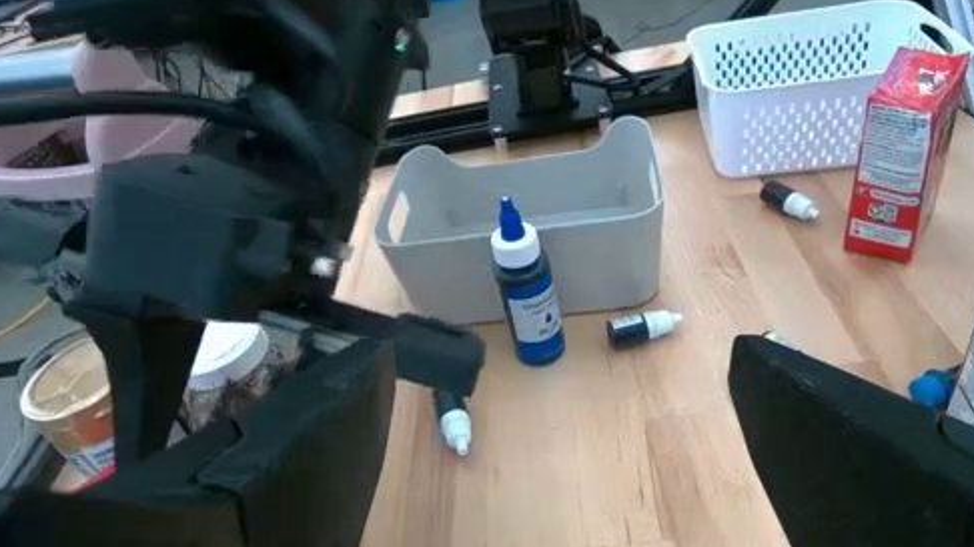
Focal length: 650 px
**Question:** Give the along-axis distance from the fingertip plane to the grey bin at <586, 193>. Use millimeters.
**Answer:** 400 mm

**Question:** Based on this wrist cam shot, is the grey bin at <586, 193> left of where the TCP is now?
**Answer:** No

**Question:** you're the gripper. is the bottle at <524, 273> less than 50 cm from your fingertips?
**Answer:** Yes

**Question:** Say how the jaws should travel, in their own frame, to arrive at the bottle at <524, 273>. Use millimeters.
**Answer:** Left by 2 mm, down by 82 mm, forward by 253 mm

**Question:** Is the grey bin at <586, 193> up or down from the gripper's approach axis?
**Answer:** Down

